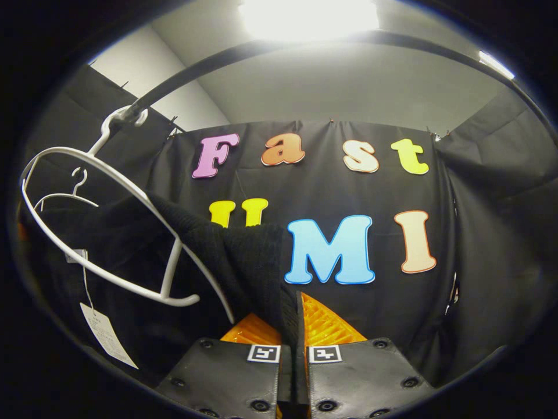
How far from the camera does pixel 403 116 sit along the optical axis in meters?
1.934

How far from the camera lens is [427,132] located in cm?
83.0

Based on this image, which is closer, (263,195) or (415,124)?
(263,195)

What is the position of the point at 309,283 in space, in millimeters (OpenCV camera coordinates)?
(110, 313, 638)

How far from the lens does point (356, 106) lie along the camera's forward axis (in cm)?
206.1

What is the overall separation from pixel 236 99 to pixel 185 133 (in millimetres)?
1625

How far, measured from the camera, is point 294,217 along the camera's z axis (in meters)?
0.760

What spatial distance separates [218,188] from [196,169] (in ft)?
0.752

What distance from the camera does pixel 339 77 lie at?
1623 mm

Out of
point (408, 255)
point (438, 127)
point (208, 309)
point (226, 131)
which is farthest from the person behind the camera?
point (438, 127)

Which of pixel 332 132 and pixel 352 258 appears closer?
pixel 352 258

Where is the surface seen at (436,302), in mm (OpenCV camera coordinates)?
(629, 431, 458)

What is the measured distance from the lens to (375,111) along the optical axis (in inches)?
80.19

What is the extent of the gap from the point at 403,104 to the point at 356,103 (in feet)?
2.256

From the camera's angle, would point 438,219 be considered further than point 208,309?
Yes

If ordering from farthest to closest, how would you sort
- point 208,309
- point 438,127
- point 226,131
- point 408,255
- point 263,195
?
point 438,127 > point 226,131 > point 263,195 > point 408,255 > point 208,309

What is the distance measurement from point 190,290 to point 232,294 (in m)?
0.057

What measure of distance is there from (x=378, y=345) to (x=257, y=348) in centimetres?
5.7

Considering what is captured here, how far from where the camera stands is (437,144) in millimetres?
734

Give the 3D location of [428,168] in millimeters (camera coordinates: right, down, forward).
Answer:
(760, -248, 710)

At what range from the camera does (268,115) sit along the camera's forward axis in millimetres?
2558

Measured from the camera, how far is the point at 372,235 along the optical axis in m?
0.650

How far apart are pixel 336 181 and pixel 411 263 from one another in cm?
50.9
